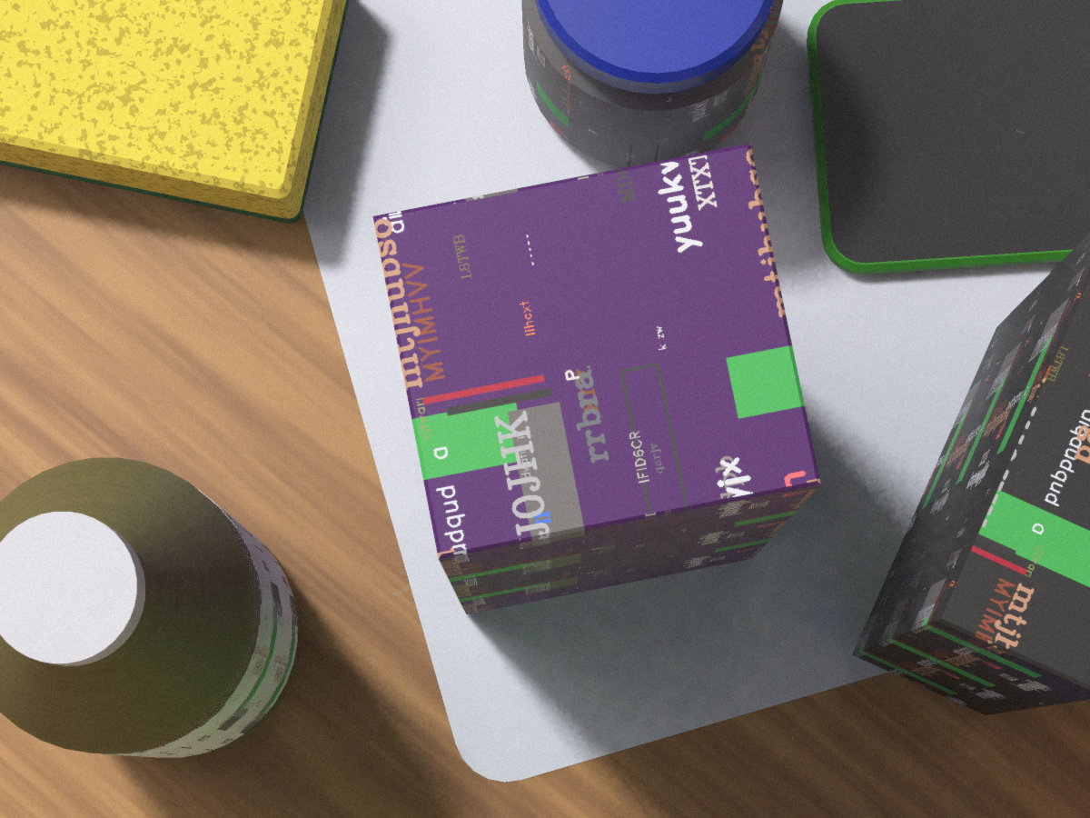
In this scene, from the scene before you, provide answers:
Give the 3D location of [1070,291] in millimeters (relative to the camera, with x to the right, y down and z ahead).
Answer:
(112, -25, 644)

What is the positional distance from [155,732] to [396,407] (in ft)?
0.55

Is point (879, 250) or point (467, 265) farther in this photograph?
point (879, 250)

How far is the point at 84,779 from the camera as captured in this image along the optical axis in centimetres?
78.3

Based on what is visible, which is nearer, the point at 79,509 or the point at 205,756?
the point at 79,509

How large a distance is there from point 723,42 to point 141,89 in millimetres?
155

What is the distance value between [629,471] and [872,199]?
224 millimetres

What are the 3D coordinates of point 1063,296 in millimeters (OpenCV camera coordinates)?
(112, -24, 654)

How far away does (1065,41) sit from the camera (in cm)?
79.8

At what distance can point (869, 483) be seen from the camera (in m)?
0.79

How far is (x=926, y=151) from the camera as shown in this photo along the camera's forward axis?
794mm

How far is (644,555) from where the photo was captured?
27.40 inches

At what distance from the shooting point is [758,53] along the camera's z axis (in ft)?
2.39

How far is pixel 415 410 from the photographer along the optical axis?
592mm

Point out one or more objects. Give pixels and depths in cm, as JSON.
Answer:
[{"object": "bottle", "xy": [138, 614], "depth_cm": 60.5}]

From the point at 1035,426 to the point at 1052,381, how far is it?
0.39 inches

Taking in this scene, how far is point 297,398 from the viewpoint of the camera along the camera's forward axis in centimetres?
79.5

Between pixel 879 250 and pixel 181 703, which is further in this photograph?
pixel 879 250
